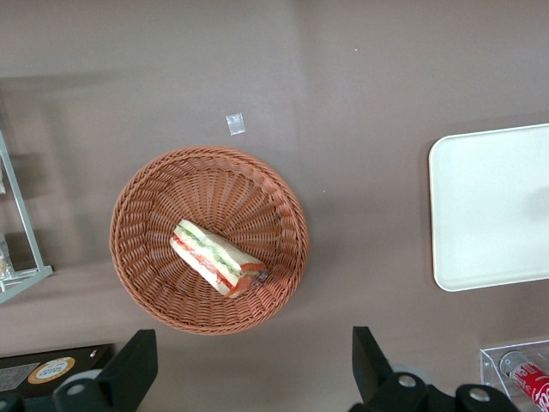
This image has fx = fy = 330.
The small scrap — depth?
523 millimeters.
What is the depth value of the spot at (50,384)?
483 millimeters.
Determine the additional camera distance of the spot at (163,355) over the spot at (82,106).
79 millimeters.
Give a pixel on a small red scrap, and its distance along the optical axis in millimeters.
Small red scrap not found.
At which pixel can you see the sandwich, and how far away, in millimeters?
(219,258), 456 millimeters
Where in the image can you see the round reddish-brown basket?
(138,284)
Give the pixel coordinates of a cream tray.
(489,207)
